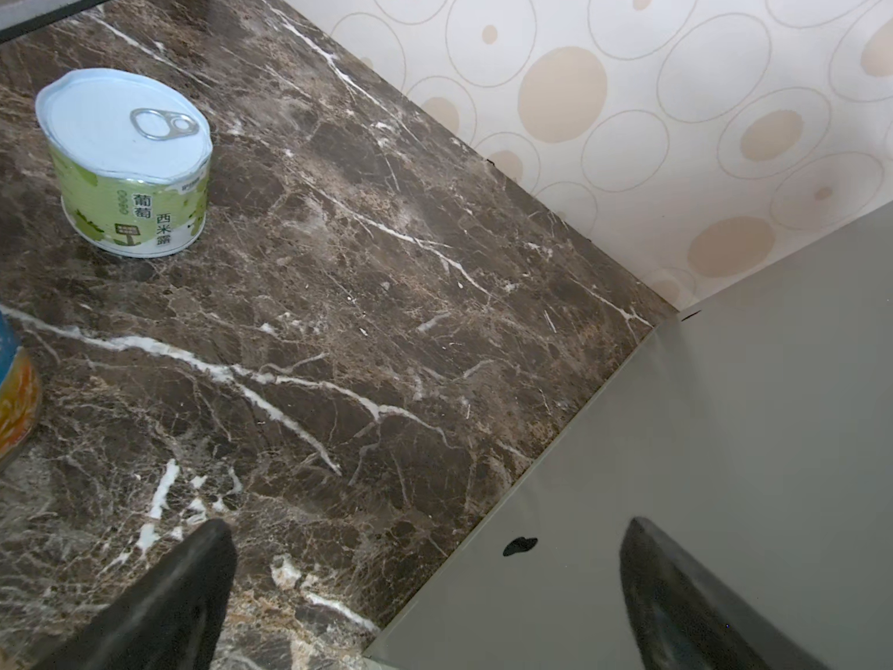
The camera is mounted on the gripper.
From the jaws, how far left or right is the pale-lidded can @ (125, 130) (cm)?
Left by 15.5 cm

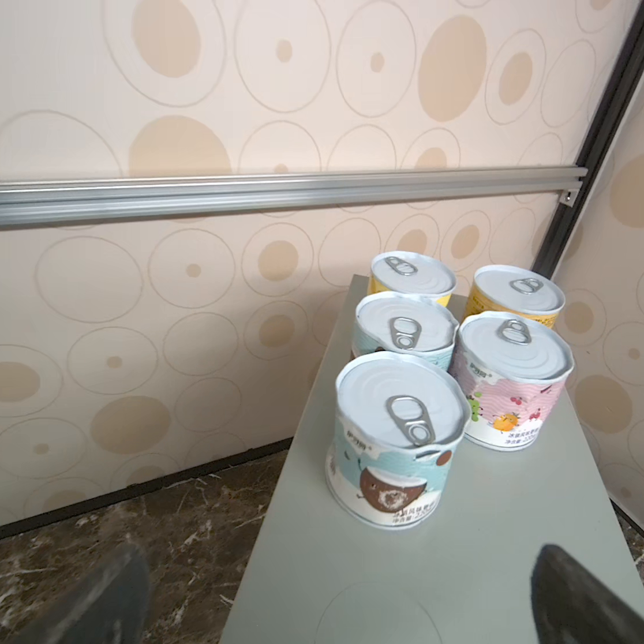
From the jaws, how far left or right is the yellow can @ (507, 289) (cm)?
Right by 14.8 cm

